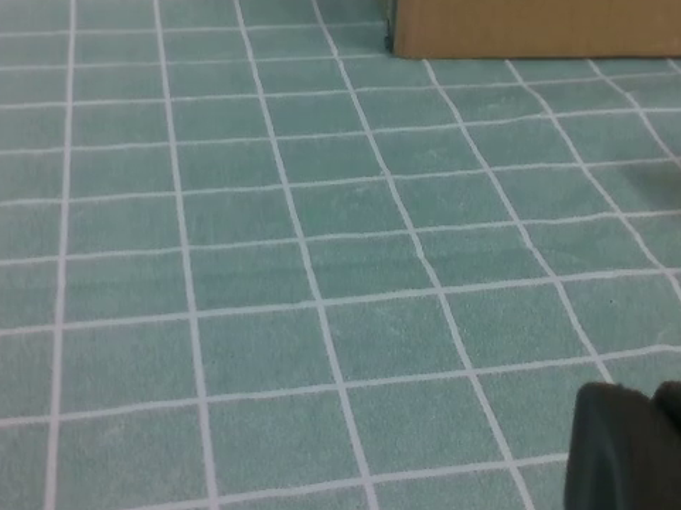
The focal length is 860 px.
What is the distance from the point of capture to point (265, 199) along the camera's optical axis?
0.380m

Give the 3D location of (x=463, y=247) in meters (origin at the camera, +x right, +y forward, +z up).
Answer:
(0.052, 0.365, 0.003)

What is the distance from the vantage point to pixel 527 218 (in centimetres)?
38.4

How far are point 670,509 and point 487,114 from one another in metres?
0.389

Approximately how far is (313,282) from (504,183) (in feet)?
0.383

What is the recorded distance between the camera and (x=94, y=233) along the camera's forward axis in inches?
13.99

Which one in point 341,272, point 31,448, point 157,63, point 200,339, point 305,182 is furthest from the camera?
point 157,63

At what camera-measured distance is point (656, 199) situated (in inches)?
15.82

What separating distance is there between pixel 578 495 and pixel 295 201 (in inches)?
11.03

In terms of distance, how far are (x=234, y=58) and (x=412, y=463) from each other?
0.913ft

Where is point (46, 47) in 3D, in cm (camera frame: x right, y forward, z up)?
(-16.1, 47.2, 11.4)

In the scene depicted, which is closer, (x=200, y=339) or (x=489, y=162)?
(x=200, y=339)

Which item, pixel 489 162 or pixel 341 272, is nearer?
pixel 341 272

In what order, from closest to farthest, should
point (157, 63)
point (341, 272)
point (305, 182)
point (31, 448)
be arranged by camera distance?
point (31, 448) < point (341, 272) < point (305, 182) < point (157, 63)

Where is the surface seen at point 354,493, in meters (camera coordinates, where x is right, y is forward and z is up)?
(0.004, 0.267, -0.075)

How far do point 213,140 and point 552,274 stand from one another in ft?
0.562

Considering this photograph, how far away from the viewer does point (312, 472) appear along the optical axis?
27.2 centimetres

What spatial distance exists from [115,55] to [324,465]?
288mm

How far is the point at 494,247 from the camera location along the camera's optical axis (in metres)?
0.366

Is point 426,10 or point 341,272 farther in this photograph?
point 426,10

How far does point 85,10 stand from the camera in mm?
508

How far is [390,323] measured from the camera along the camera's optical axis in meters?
0.326

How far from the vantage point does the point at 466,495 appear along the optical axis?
0.271 meters
